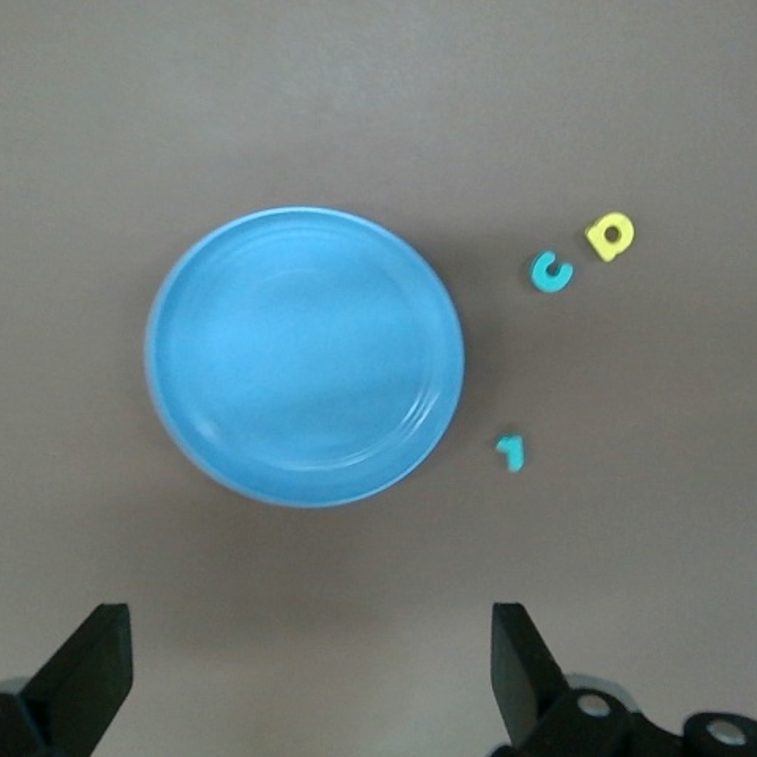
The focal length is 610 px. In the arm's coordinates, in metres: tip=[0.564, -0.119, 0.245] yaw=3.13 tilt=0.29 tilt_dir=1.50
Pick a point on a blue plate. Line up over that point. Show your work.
Blue plate: pixel (303, 355)
Spot straight below the gripper: (341, 338)
Error right in the picture ≈ -0.025 m
Error up in the picture ≈ -0.011 m
Picture right, in the arm's axes = (cos(yaw), sin(yaw)) = (cos(3.13), sin(3.13)) = (-1.000, 0.012)
Picture up, in the arm's axes = (-sin(yaw), cos(yaw)) = (-0.012, -1.000)
Move = error right · picture right + error up · picture up = -0.025 · (-1.000, 0.012) + (-0.011) · (-0.012, -1.000) = (0.025, 0.011) m
Goal = tip + move = (0.564, -0.119) + (0.025, 0.011) = (0.589, -0.108) m
Length of the move = √(0.025² + 0.011²) = 0.027 m
Lined up before the move (within 0.02 m)? 0.027 ≥ 0.02, so no
